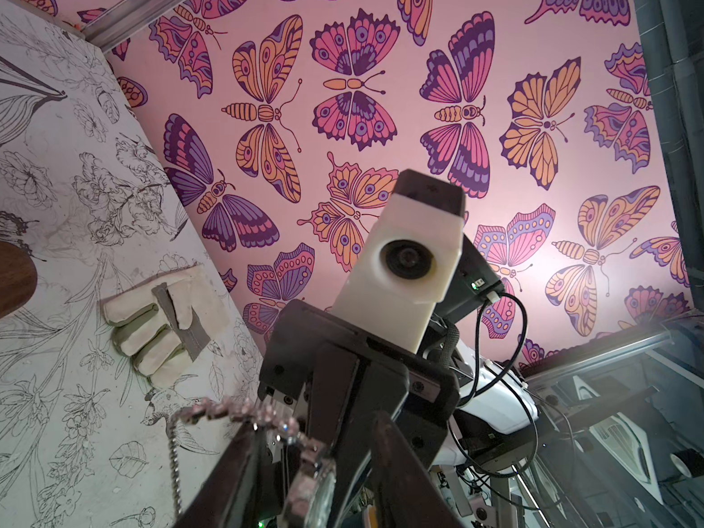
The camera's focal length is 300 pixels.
Which is the more distant of the spot at pixel (382, 170) and the pale glove at (165, 329)? Tell me briefly.
The farther one is the spot at pixel (382, 170).
Of the spot at pixel (250, 451) and the spot at pixel (239, 297), which sits deeper in the scene? Tell me briefly.
That's the spot at pixel (239, 297).
Which is closer to the camera if you compare the spot at pixel (255, 59) and the spot at pixel (557, 313)? Tell me briefly.
Looks like the spot at pixel (255, 59).
